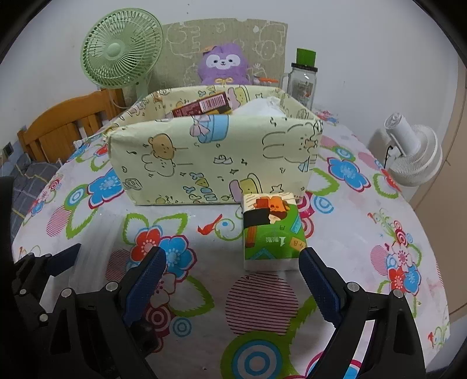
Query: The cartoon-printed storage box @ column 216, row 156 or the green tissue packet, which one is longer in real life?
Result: cartoon-printed storage box
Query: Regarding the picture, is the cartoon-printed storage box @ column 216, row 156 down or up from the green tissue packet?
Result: up
